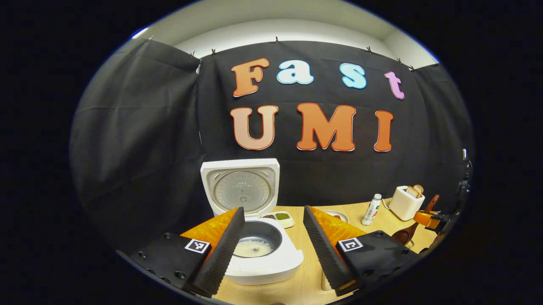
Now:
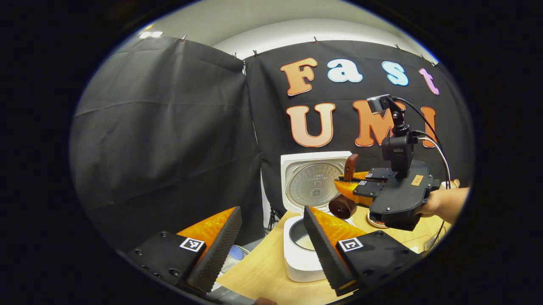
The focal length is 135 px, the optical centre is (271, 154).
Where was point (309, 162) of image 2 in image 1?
[229, 170]
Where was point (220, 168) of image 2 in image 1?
[163, 171]
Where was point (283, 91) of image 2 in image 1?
[230, 92]
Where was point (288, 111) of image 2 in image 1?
[232, 112]
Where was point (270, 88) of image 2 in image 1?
[218, 89]
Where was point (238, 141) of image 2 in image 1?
[181, 143]
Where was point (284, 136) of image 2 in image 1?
[228, 137]
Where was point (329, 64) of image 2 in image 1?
[281, 65]
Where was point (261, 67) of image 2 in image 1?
[215, 67]
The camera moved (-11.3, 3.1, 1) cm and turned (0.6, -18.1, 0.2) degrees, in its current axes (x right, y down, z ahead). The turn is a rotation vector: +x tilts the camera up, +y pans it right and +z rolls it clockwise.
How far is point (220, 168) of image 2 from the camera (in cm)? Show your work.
In image 1: (163, 171)
Lens distortion: too large to triangulate
Depth ≈ 77.8 cm
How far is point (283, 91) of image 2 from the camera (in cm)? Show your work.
In image 1: (230, 92)
Lens distortion: too large to triangulate
Depth ≈ 93.4 cm
